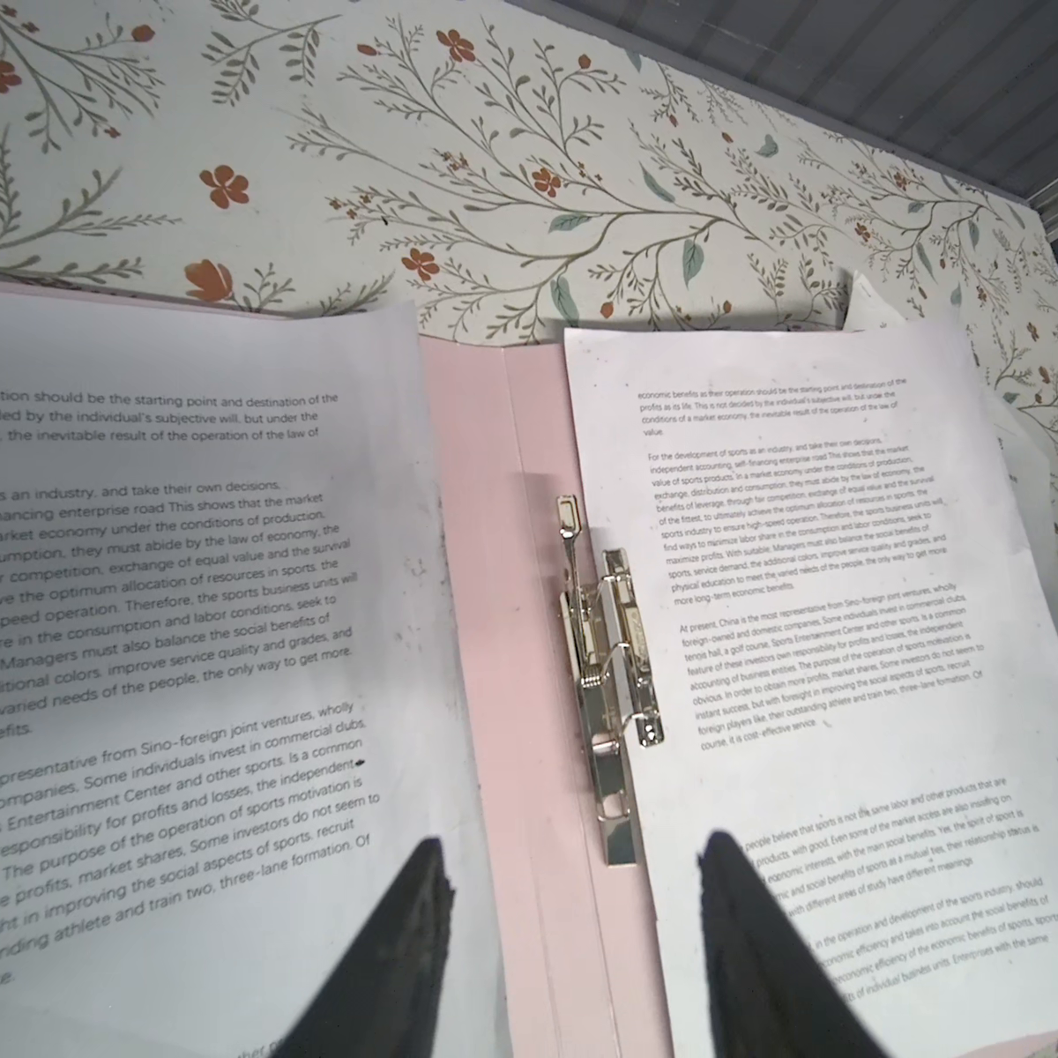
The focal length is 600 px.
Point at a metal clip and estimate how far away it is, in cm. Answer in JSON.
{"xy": [599, 607], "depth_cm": 23.9}
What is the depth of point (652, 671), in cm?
24.4
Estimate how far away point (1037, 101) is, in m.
0.518
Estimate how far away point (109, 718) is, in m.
0.168
